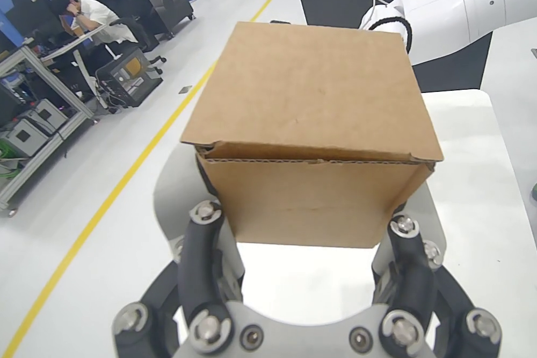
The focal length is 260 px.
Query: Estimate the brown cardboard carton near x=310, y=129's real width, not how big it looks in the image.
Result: Roughly 0.081 meters.
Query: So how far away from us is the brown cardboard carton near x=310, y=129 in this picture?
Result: Roughly 0.083 meters.
